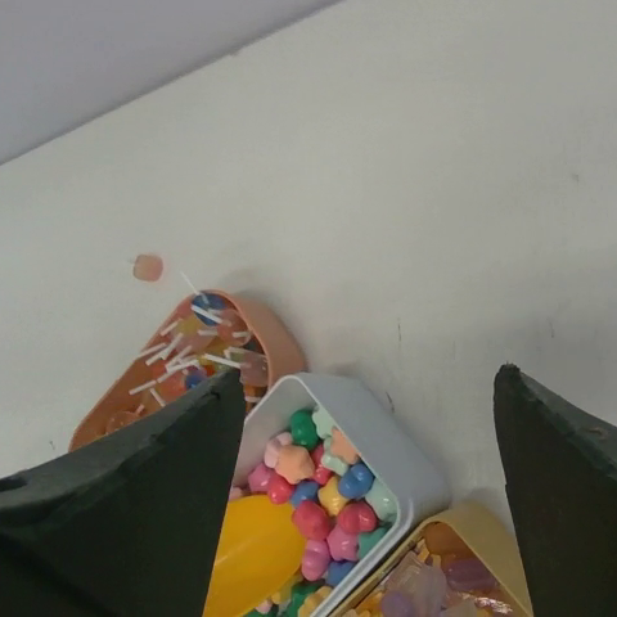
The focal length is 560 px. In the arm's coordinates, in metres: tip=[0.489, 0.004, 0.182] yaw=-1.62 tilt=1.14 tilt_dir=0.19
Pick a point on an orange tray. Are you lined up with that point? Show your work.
Orange tray: at (112, 414)
Where the gripper would land, going straight down: (517, 403)
Offset right in the picture ≈ -0.279 m
Offset up in the picture ≈ -0.004 m
Picture right, in the arm's axes = (cos(yaw), sin(yaw)) = (cos(-1.62), sin(-1.62)) = (-0.049, -0.999)
Picture up, in the arm's axes = (-sin(yaw), cos(yaw)) = (0.999, -0.049)
Move = offset right × picture right + offset up × picture up = -0.279 × (-0.049, -0.999) + (-0.004) × (0.999, -0.049) = (0.010, 0.279) m
New position = tip + move = (0.489, 0.004) + (0.010, 0.279) = (0.499, 0.283) m
Length of the move = √(0.010² + 0.279²) = 0.279 m
Lined up (within 0.02 m)? 0.279 ≥ 0.02, so no
